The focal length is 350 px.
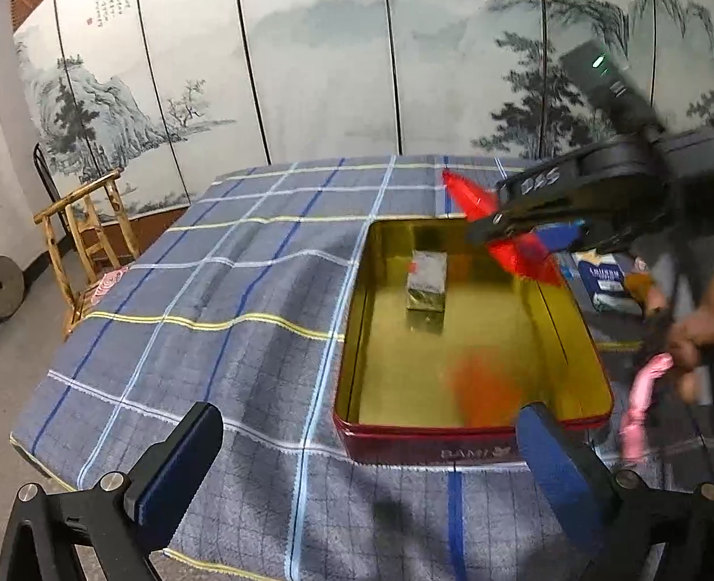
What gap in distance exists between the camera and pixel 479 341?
11.19 inches

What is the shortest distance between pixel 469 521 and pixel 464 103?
3.804 ft

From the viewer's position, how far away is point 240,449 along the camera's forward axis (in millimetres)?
214

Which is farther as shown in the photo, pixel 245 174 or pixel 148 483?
pixel 245 174

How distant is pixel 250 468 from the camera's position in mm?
206

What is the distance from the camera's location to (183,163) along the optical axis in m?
1.352

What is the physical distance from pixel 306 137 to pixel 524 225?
3.787ft

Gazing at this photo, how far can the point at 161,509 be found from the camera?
2.55 inches

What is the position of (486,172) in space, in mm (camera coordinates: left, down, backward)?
(-231, -215, -581)

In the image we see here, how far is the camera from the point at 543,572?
0.132 m

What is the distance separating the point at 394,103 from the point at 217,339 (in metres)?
1.028

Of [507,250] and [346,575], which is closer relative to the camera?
[346,575]

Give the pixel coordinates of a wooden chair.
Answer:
(87,235)

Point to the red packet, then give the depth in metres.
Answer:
[521,253], 0.213 metres

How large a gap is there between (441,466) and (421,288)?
0.153 metres

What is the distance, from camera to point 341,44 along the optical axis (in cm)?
94.7

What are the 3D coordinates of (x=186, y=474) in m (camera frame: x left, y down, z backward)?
(0.048, 0.050, -0.079)

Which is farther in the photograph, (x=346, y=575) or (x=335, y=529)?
(x=335, y=529)

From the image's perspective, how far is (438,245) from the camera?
1.224 ft
